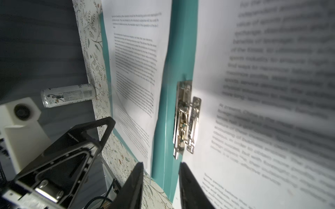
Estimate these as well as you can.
Prompt: For my lab report, what is the width of the can located at column 69, row 94?
Response: 2.1 in.

Prompt: camera to the clip located at column 185, row 119 distance pls
Response: 5.7 in.

